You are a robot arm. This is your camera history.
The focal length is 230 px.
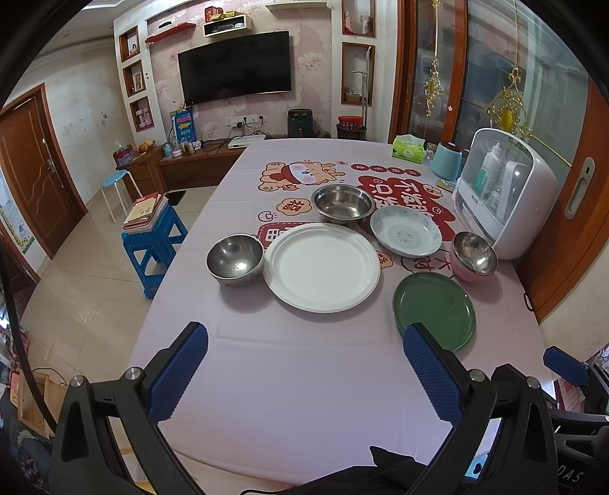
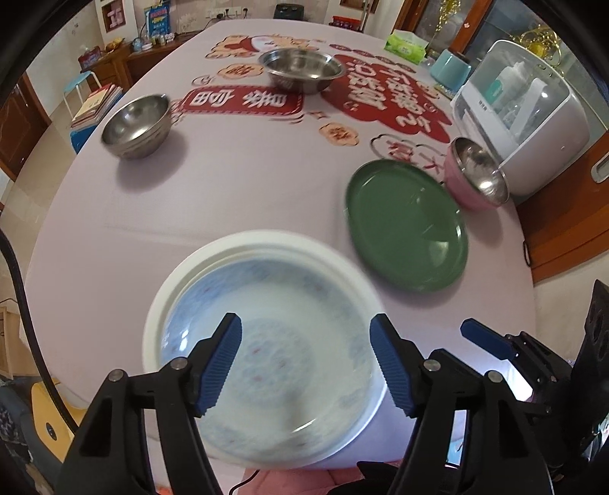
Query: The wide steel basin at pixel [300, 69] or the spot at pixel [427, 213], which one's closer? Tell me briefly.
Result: The spot at pixel [427, 213], it seems.
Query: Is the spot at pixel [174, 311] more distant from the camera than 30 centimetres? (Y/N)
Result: N.
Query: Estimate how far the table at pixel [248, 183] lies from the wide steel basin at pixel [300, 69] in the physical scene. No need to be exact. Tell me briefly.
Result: About 29 centimetres.
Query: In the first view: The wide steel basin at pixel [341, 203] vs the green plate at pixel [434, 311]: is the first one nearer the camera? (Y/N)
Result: N.
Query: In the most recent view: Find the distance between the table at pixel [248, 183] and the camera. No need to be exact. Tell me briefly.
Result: It's roughly 25 centimetres from the lens.
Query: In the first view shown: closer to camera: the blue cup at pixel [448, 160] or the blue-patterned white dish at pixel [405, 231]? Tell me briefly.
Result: The blue-patterned white dish is nearer.
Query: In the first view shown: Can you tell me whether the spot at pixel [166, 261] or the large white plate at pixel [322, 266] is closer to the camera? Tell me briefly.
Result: It looks like the large white plate at pixel [322, 266] is nearer.
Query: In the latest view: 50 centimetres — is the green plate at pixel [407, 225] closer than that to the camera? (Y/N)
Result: Y.
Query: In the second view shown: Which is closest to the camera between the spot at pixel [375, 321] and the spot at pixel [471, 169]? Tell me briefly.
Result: The spot at pixel [375, 321] sits closer.
